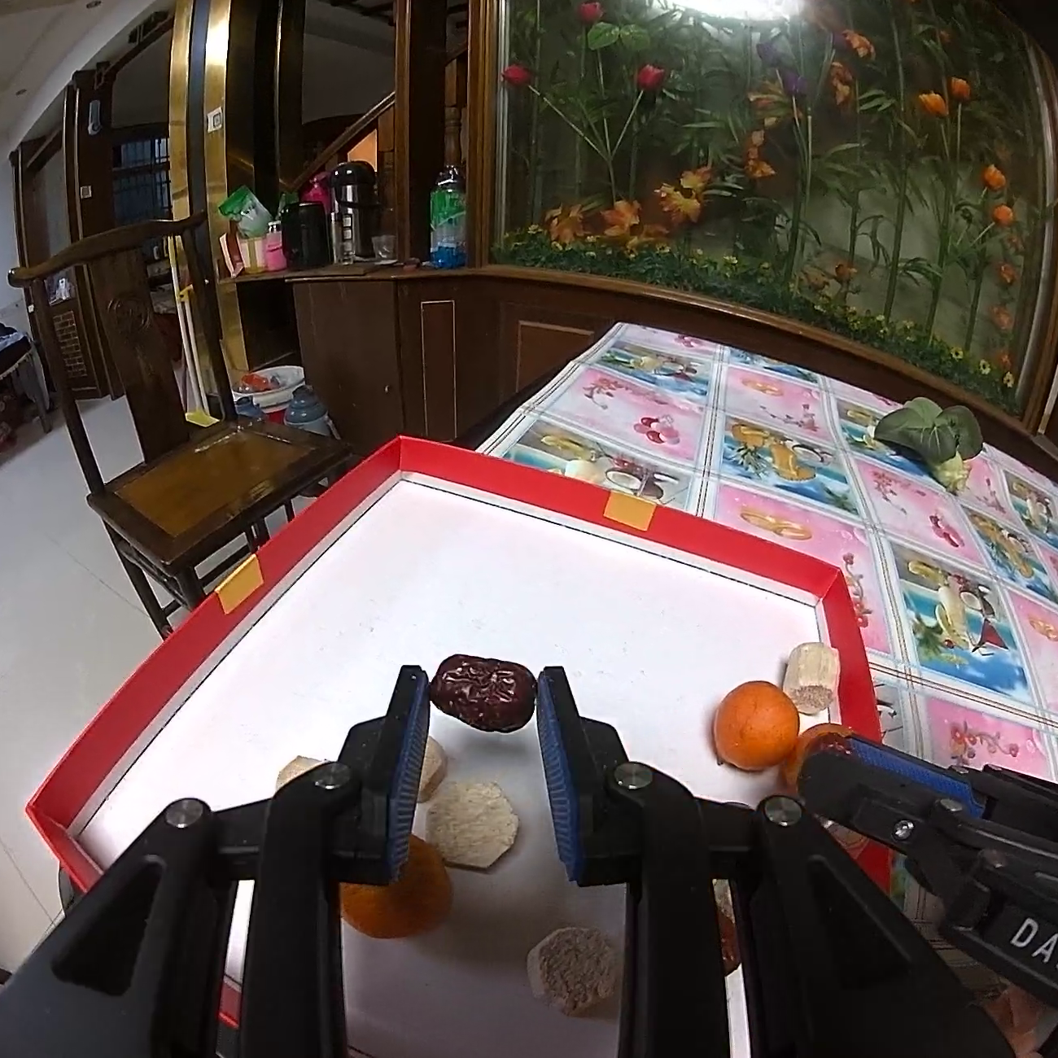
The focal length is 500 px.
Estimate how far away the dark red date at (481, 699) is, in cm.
12.5
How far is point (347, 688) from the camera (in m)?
0.176
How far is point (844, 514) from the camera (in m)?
0.307
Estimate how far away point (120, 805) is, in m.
0.123
